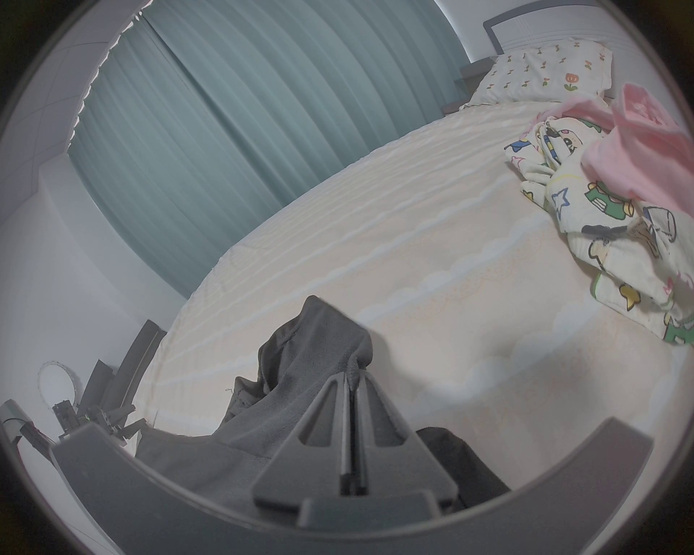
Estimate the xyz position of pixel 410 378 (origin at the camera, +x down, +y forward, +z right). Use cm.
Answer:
(5.8, 9.9, 3.6)

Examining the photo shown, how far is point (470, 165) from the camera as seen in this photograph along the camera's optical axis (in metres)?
0.224

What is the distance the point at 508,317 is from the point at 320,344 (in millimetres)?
132

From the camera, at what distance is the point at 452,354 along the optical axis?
9.5cm

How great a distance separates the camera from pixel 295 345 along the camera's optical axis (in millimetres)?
161

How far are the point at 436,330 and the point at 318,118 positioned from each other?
1259mm

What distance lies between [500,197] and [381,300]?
16.3cm

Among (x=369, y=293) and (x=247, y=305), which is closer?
(x=369, y=293)

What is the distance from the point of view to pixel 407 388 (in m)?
0.095

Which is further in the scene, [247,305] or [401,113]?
[401,113]

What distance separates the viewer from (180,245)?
4.466 ft

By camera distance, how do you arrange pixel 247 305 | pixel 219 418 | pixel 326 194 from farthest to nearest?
pixel 326 194, pixel 247 305, pixel 219 418

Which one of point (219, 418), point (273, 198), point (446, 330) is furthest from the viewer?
point (273, 198)

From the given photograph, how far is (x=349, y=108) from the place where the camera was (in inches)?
33.78

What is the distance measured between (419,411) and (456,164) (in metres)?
0.330

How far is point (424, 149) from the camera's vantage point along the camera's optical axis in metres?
0.391

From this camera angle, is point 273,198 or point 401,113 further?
point 273,198

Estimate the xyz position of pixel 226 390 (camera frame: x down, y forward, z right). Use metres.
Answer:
(0.130, 0.174, -0.141)

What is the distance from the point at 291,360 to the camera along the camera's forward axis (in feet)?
0.489

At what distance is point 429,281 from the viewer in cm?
13.8

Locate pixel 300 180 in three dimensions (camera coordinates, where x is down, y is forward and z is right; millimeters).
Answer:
(-631, 1115, -305)

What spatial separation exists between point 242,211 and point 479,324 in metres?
1.502

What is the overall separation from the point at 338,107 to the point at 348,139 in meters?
0.207
